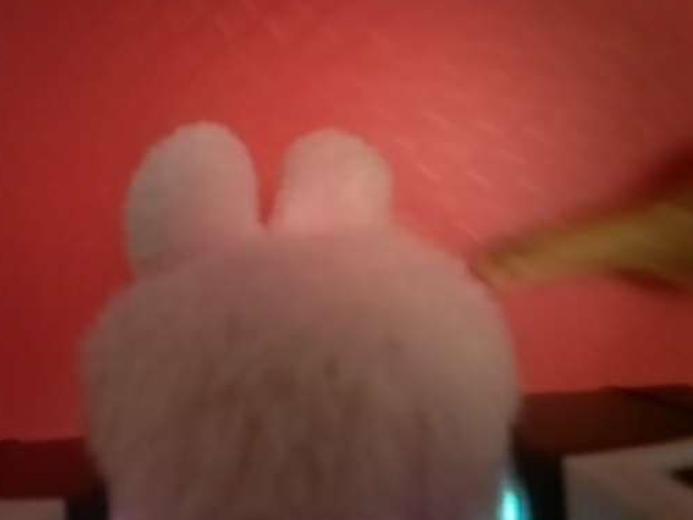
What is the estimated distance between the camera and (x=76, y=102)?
0.374ft

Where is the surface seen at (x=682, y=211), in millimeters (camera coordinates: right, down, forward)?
(83, -12, 112)

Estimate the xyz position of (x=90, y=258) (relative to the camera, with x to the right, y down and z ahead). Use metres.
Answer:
(-0.069, -0.001, 0.117)

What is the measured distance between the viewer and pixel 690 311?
4.83 inches

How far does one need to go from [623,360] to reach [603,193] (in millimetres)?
45

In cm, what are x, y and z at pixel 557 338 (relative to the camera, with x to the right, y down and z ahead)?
(5.6, 2.1, 12.2)

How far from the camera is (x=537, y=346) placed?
121 millimetres

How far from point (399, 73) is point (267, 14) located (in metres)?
0.04

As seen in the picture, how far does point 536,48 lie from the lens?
4.60 inches

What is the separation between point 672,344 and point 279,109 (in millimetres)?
122

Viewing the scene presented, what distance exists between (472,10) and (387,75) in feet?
0.09

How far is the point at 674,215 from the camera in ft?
0.37

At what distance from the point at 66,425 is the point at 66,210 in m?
0.06

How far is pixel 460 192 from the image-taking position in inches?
4.66

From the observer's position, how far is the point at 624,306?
122mm

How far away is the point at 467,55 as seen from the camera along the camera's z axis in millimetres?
117

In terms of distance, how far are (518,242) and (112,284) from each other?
0.11 metres

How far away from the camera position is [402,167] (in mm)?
118
